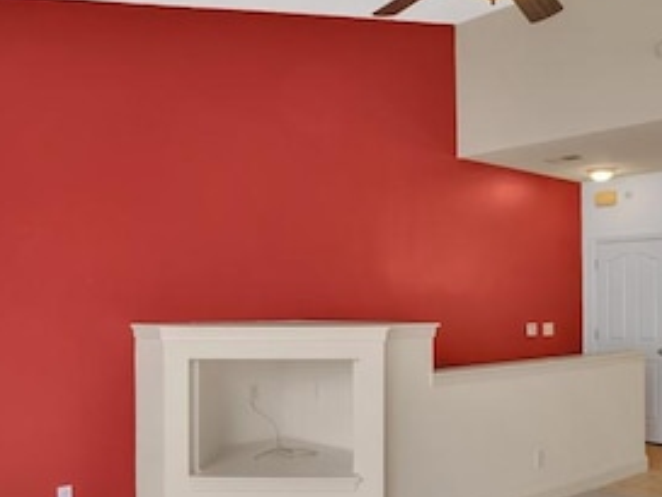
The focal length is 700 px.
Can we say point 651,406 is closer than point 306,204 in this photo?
No

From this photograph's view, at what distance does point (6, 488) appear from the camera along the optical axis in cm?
369

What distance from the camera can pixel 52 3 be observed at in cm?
403

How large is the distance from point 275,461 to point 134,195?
178 cm

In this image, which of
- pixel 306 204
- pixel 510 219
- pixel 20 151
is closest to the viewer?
pixel 20 151

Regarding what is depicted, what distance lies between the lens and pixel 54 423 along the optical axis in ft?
12.6

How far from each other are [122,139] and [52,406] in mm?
1564

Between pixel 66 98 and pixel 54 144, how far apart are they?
27cm

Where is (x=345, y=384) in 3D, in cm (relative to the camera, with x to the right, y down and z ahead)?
(9, 86, 434)

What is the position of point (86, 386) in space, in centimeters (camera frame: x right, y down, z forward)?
(-138, 79, 394)

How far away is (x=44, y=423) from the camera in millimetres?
3815

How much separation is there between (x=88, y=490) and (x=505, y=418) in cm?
261

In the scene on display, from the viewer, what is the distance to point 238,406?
447cm

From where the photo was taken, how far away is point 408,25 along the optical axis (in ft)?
16.5

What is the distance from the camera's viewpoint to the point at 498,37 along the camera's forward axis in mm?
4909

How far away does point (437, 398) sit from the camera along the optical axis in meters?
4.18

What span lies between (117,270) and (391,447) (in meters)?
1.88

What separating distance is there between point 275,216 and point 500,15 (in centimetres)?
206

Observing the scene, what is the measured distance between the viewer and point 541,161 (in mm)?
5451

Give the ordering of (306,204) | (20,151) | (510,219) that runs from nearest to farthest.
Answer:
(20,151), (306,204), (510,219)

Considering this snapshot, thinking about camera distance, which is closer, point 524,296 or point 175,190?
point 175,190

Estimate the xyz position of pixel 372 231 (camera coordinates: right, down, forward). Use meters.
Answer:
(0.29, -0.10, 4.92)

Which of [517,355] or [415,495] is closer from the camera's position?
[415,495]
